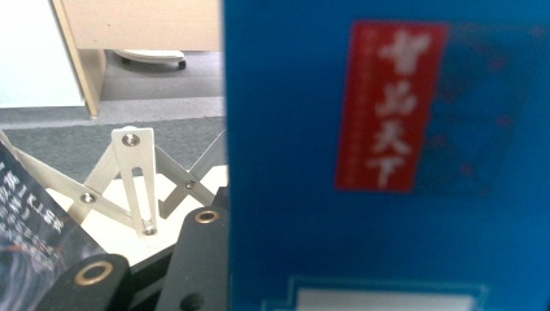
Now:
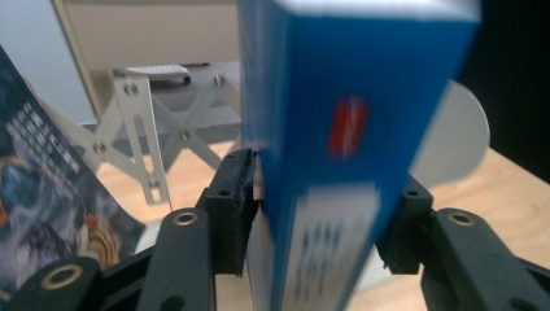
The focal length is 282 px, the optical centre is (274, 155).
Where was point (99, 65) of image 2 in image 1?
[89, 44]
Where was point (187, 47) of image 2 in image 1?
[185, 33]
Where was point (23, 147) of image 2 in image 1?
out of view
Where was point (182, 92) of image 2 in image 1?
[176, 78]
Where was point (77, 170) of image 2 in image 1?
[59, 227]
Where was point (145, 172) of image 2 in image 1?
[140, 220]
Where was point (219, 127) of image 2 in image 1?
[213, 119]
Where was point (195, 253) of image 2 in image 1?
on the gripper
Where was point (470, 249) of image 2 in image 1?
on the gripper
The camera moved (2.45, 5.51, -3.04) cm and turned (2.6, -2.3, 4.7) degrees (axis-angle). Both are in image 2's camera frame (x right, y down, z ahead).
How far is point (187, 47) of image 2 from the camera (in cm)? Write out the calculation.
In image 1: (185, 33)
Lens distortion: small
Without the rotation = (185, 33) rotated by (-2.6, 2.3, -4.7) degrees = (190, 56)
Shift in y = 56 - 47 = 9 px, too small to triangulate
Estimated depth ≈ 131.0 cm
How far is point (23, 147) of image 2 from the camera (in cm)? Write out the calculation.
In image 1: out of view, so can't triangulate
Estimated depth ≈ 16.7 cm
